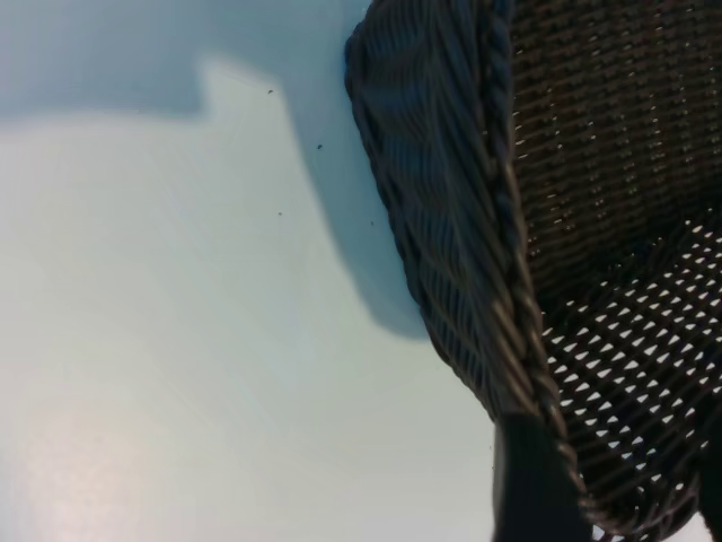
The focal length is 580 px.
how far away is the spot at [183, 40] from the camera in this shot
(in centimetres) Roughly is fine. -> 19 centimetres.
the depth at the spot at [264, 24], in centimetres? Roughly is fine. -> 20 centimetres.
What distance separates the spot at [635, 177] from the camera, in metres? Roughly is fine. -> 0.29 metres.
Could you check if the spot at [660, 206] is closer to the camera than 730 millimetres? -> Yep.
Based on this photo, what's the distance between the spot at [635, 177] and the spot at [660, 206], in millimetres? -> 25 millimetres.
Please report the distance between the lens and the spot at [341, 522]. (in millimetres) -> 264 millimetres.
